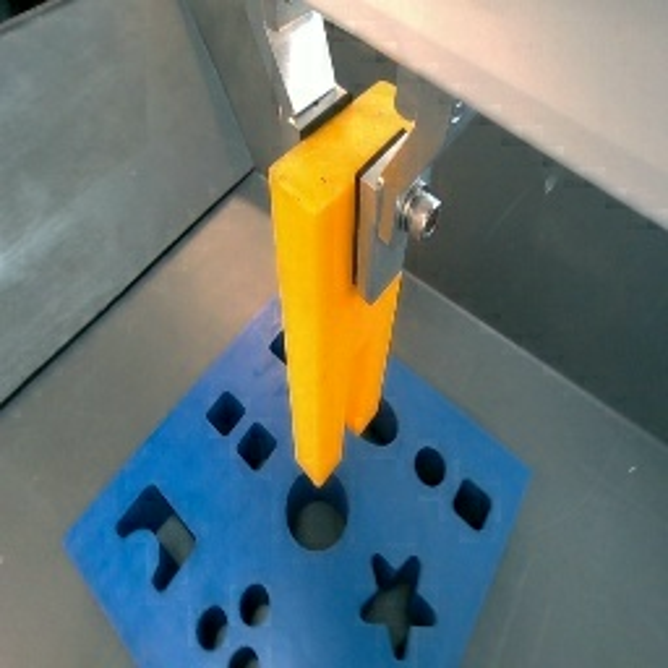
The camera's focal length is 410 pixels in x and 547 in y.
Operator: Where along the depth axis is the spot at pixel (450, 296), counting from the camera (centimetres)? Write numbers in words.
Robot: forty-two centimetres
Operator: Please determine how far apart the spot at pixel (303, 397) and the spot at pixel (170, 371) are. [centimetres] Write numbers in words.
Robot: twenty-four centimetres
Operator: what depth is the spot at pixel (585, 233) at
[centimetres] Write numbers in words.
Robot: thirty-three centimetres
